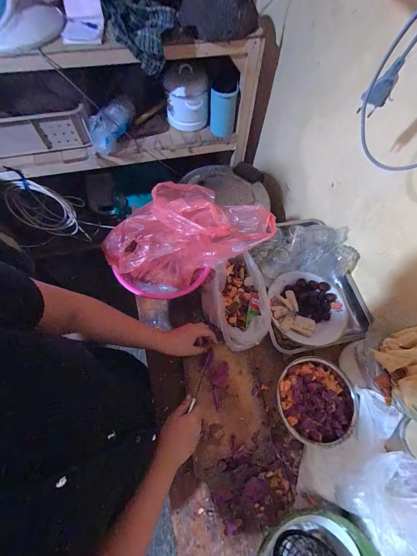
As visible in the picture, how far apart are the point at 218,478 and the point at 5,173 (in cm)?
128.4

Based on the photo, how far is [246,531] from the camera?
47.7 cm

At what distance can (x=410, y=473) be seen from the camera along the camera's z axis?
427 millimetres

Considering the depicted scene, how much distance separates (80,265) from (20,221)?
1.149 ft

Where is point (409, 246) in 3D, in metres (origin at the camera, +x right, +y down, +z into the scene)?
(0.448, -0.070, 0.529)

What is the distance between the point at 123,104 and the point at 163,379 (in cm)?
100.0

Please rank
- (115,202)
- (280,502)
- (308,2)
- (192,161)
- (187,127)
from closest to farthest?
(280,502)
(308,2)
(187,127)
(192,161)
(115,202)

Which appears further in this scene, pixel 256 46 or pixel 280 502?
pixel 256 46

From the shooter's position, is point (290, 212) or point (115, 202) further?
point (115, 202)

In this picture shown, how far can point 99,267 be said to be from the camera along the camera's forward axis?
4.664 ft

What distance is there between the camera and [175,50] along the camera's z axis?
2.471ft

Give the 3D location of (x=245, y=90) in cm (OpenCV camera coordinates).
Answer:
(14.6, -74.6, 94.2)

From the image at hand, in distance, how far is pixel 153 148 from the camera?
40.29 inches

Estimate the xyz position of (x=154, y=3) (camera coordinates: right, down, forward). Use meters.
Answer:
(-0.149, -0.754, 0.649)

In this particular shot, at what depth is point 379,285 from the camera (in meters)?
0.602

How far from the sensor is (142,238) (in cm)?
53.9

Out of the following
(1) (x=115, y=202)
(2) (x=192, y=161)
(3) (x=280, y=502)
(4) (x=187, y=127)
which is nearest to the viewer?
(3) (x=280, y=502)

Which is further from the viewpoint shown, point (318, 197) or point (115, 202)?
point (115, 202)

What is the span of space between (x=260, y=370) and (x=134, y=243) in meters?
0.442

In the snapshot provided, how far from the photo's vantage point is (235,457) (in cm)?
51.3

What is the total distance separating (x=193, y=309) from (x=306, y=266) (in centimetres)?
34.3

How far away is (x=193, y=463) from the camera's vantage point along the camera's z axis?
0.509 m

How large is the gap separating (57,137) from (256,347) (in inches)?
43.85
